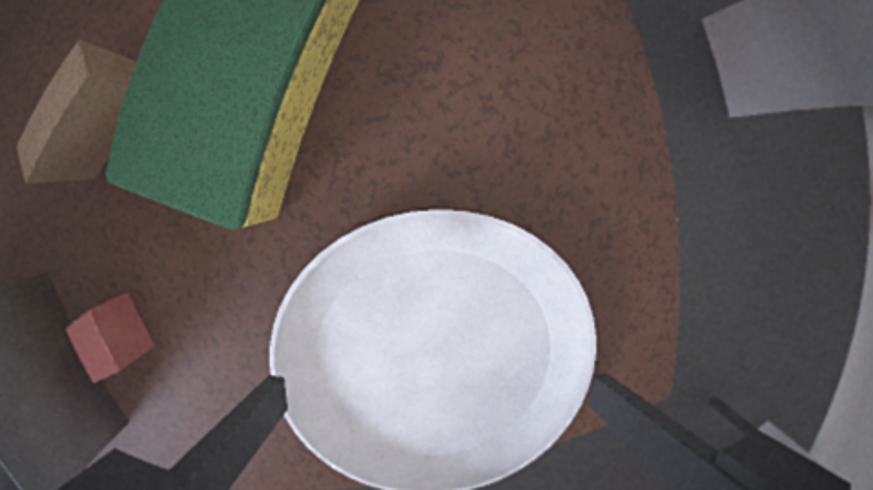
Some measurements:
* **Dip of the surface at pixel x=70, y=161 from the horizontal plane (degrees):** 90 deg
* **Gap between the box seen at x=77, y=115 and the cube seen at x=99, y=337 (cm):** 6.8 centimeters
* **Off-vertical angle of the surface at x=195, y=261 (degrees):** 90 deg
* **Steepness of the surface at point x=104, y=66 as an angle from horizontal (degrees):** 90 deg
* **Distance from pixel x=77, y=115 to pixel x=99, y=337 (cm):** 10.4 centimeters
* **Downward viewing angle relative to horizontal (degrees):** 79 deg
